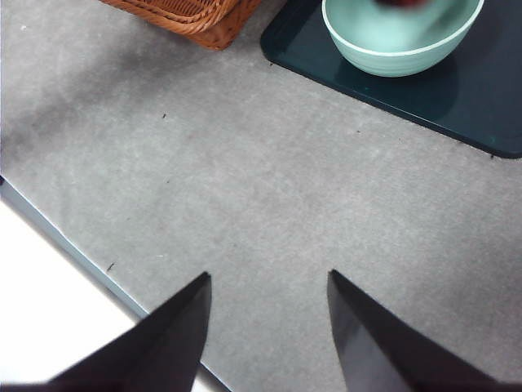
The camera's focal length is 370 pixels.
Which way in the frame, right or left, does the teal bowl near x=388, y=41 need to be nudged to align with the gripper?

left

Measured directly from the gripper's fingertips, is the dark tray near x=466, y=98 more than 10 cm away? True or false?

True

